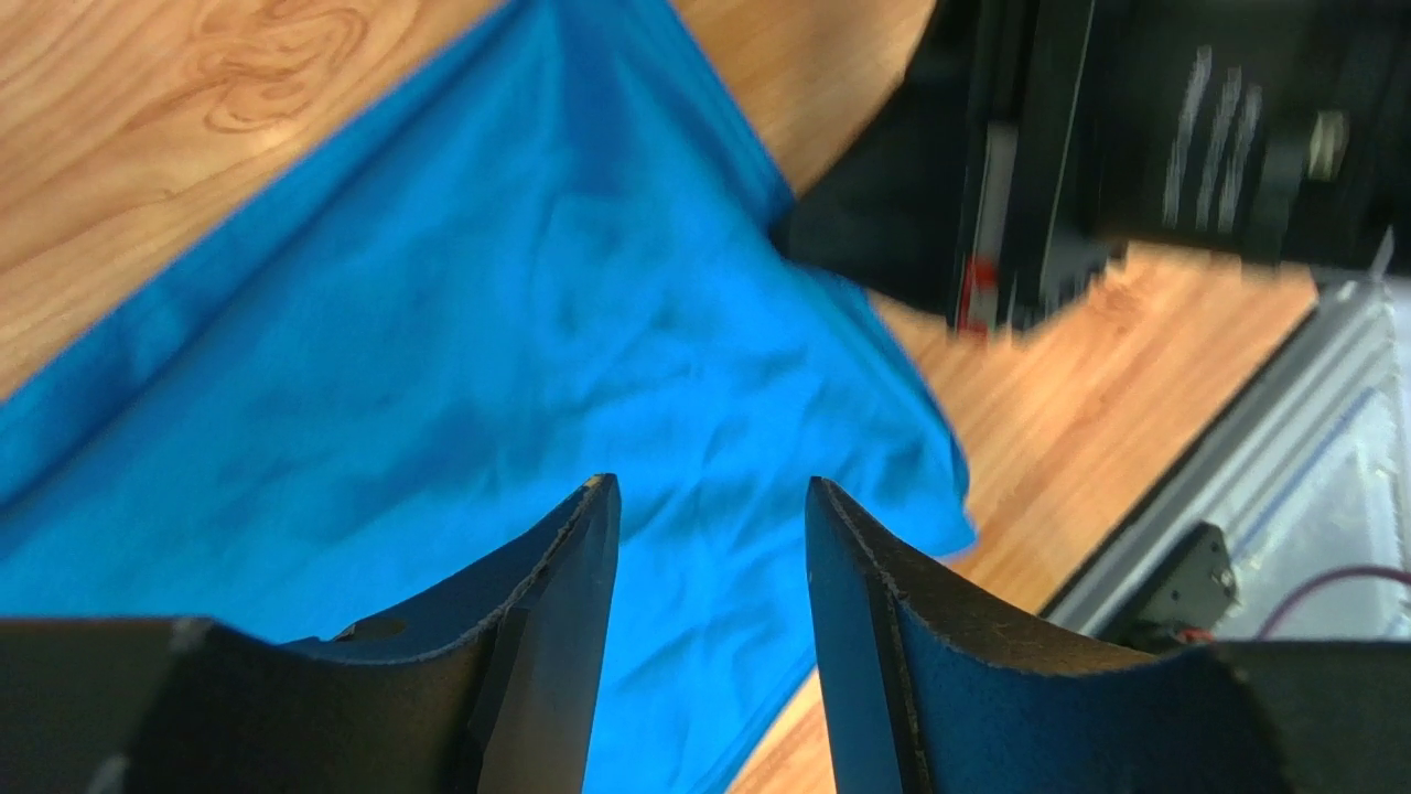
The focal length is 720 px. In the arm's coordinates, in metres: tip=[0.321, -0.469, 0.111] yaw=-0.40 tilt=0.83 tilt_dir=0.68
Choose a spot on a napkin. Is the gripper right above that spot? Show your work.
Napkin: pixel (497, 331)
Going straight down, the gripper lands at: (580, 418)
Offset right in the picture: about -0.026 m
Offset up in the picture: about 0.029 m
Picture right, in the arm's axes = (cos(yaw), sin(yaw)) = (cos(-0.40), sin(-0.40)) = (0.921, -0.389)
Picture up, in the arm's axes = (-sin(yaw), cos(yaw)) = (0.389, 0.921)
Move = offset right * picture right + offset up * picture up = -0.026 * (0.921, -0.389) + 0.029 * (0.389, 0.921) = (-0.013, 0.037) m
Goal = tip + move = (0.321, -0.469) + (-0.013, 0.037) = (0.308, -0.432) m
Distance to move = sqrt((-0.013)^2 + 0.037^2) = 0.039 m
Lined up (within 0.02 m)? 0.039 >= 0.02, so no
